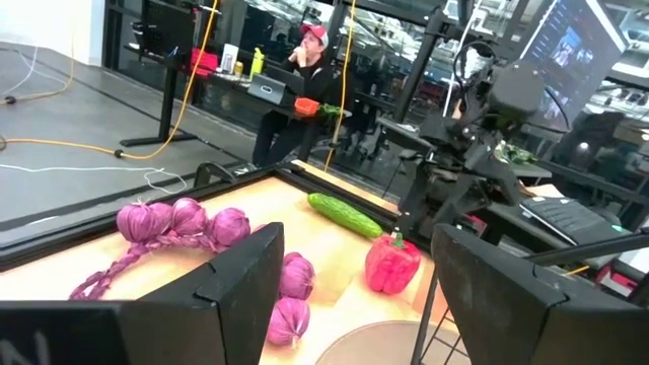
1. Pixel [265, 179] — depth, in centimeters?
I'd say 83.4 centimeters.
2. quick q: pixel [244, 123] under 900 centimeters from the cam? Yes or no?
Yes.
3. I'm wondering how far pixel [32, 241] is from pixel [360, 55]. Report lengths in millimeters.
About 3174 millimeters.
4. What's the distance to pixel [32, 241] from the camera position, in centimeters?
About 37.5 centimeters.
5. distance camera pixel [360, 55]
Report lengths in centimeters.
Looks like 318.6 centimeters.
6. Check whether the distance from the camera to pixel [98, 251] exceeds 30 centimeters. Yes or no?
Yes.
